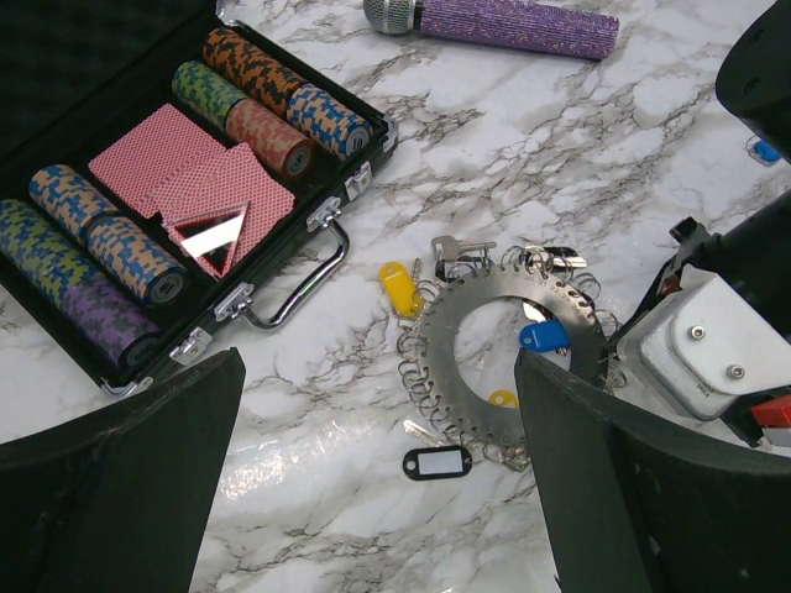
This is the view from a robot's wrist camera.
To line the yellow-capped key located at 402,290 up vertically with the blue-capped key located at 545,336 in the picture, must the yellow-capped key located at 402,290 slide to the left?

no

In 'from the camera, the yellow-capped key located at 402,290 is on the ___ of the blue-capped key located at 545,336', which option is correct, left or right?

left

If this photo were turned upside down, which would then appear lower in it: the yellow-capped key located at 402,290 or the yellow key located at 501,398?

the yellow-capped key

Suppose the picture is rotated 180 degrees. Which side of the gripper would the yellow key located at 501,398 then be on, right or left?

left

